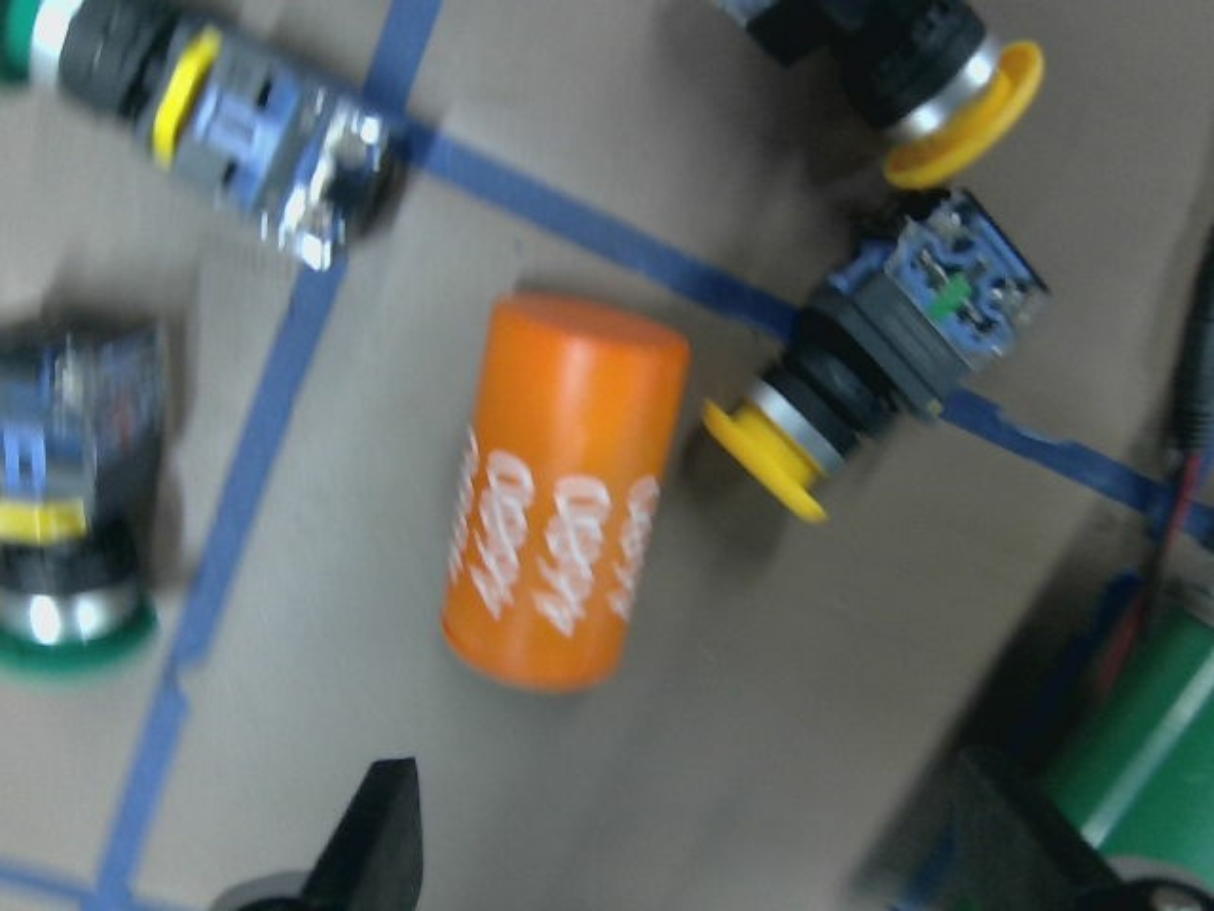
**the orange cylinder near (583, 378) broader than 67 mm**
No.

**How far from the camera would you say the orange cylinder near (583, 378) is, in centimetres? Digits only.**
18.3

